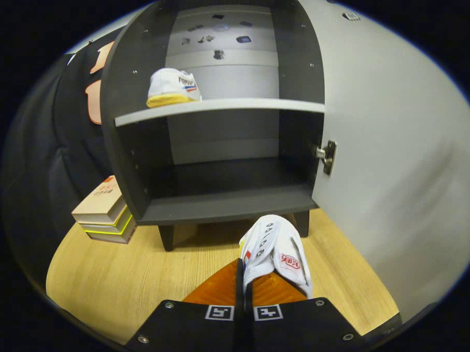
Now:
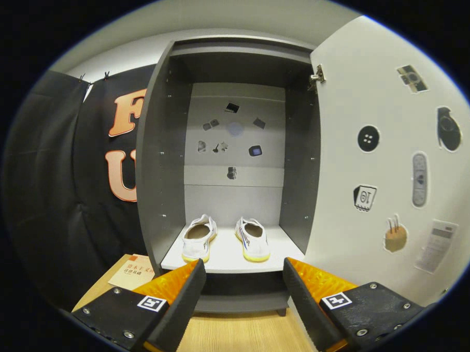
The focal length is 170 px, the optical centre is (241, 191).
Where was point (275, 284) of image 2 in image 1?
[289, 176]
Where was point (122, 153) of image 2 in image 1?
[103, 81]
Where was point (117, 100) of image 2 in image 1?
[100, 49]
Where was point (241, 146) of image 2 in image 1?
[228, 36]
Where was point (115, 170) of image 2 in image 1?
[94, 98]
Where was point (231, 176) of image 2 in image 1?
[218, 57]
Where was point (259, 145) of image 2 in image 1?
[248, 36]
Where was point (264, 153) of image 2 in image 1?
[253, 41]
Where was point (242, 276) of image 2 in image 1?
[241, 171]
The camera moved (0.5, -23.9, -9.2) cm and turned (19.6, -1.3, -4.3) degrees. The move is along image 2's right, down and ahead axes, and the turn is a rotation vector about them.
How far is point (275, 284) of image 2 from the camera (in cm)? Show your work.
Match in image 1: (289, 176)
Lens distortion: too large to triangulate
Depth by eye ≈ 45.3 cm
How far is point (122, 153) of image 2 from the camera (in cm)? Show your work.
Match in image 1: (103, 81)
Lens distortion: too large to triangulate
Depth by eye ≈ 65.4 cm
